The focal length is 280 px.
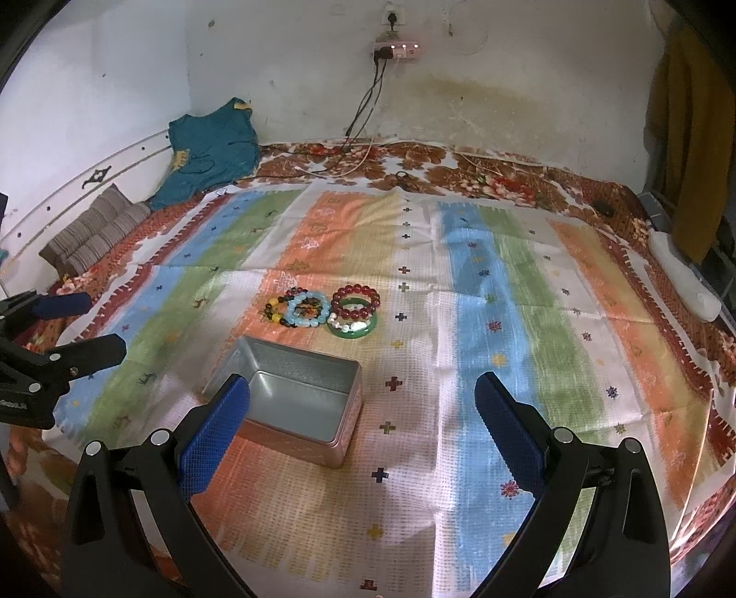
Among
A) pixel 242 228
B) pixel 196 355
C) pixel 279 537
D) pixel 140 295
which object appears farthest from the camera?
pixel 242 228

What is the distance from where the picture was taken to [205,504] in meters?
0.19

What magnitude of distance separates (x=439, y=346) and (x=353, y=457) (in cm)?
18.6

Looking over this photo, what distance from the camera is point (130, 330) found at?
1.184 feet

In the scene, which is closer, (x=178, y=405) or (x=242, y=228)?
(x=178, y=405)

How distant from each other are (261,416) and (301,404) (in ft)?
0.17

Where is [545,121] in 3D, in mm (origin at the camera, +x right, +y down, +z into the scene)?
(676, -684, 752)

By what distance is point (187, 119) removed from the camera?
88.6 centimetres

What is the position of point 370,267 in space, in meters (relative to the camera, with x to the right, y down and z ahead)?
(0.006, -0.058, 0.489)

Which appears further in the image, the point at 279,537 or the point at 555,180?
the point at 555,180

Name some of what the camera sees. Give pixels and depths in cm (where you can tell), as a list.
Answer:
- striped cloth [506,322]: 38.8 cm
- green bangle [354,335]
- empty silver metal tin [295,396]: 30.3 cm

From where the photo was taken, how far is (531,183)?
0.79 meters

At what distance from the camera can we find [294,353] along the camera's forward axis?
0.935 feet

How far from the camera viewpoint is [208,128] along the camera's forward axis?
2.932ft

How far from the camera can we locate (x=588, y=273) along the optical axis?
0.50 metres

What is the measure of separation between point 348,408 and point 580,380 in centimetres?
33.0

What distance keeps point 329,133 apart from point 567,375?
112.6cm

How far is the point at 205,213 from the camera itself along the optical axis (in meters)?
0.68
